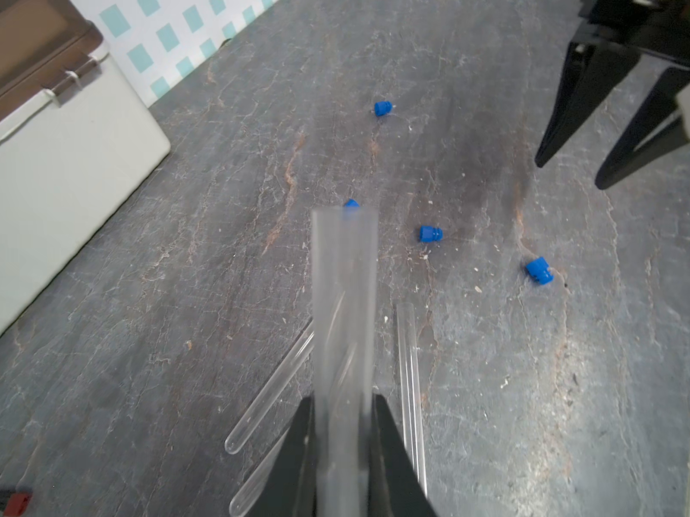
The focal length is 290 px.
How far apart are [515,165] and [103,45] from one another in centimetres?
44.6

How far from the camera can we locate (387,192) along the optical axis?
1.073 ft

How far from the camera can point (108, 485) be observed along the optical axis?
0.756ft

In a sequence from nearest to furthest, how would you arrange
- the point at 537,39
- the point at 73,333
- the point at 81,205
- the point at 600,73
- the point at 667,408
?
the point at 600,73
the point at 667,408
the point at 73,333
the point at 81,205
the point at 537,39

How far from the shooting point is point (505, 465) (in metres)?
0.209

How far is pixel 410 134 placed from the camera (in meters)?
0.364

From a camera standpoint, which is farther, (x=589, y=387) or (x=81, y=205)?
(x=81, y=205)

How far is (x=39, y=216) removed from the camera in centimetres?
28.4

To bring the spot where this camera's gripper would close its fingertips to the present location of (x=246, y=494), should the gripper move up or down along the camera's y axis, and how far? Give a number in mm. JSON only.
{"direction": "down", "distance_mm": 116}

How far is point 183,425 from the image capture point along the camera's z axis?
0.797ft

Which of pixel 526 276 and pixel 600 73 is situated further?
pixel 526 276

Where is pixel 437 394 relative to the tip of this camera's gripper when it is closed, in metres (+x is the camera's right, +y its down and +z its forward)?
(0.074, 0.053, 0.137)

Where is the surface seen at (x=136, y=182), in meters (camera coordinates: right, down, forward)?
(-0.267, -0.092, 0.365)

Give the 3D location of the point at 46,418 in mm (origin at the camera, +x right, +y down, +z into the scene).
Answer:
(-266, 133, 258)

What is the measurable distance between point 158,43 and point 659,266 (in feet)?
2.360

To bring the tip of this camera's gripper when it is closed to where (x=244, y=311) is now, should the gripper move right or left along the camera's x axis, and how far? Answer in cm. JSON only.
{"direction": "left", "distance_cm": 9.7}

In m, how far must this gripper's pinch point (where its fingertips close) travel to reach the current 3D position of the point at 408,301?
0.183

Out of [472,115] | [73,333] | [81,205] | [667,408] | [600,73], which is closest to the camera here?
[600,73]

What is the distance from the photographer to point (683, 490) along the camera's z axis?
0.194 meters

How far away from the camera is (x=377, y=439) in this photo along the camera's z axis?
68 mm

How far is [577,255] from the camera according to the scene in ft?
0.889

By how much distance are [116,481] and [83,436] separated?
0.171 ft

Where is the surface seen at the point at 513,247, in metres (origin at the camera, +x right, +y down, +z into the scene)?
(0.163, -0.010, 0.281)

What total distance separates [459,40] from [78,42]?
0.485 m

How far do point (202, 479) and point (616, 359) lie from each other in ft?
1.094

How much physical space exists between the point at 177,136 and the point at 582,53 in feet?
1.520

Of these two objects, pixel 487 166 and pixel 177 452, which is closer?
pixel 177 452
